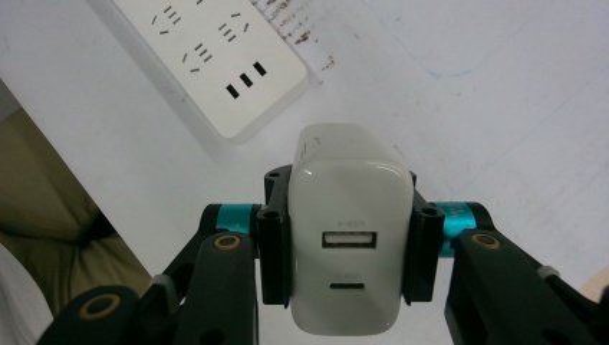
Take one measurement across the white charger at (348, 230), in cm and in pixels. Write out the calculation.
Actual size ≈ 2.9 cm
Edges: (290, 230), (408, 230)
Size in the image = 408 - 290 = 118 px
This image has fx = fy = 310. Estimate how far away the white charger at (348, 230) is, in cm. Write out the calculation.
Distance from the camera = focal length × actual size / size in the image = 310 × 2.9 / 118 = 7.6 cm
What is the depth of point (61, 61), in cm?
28.6
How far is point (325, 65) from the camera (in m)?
0.27
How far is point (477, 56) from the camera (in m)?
0.27
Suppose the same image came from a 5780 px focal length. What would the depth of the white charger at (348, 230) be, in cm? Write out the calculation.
Distance from the camera = focal length × actual size / size in the image = 5780 × 2.9 / 118 = 142.1 cm
